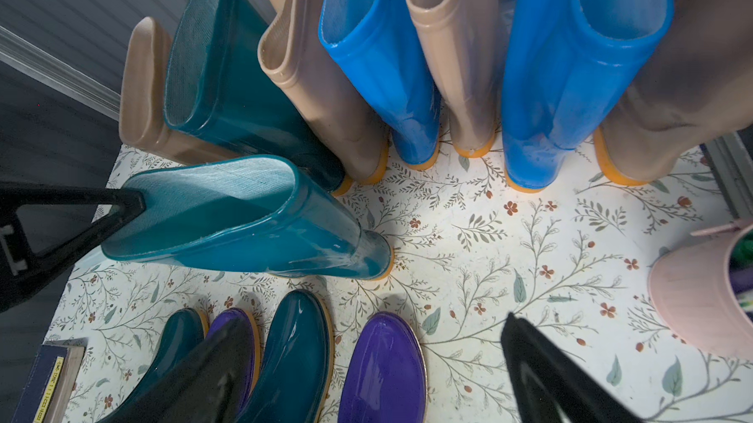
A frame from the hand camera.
The gripper is lined up with the beige boot seen at (299,65) once it moves 6.5 centimeters to the left and 6.0 centimeters up.
The gripper's remaining advance to be level with the pink pen cup seen at (693,297) is 10.6 centimeters.
For a straight-on approach to the bright blue rain boot seen at (592,16), shift the end effector 10.4 centimeters to the right and 9.0 centimeters up.
The pink pen cup seen at (693,297) lies to the gripper's right.
Along the gripper's pointing direction, the bright blue rain boot seen at (592,16) lies ahead of the fingertips by 9.6 centimeters.
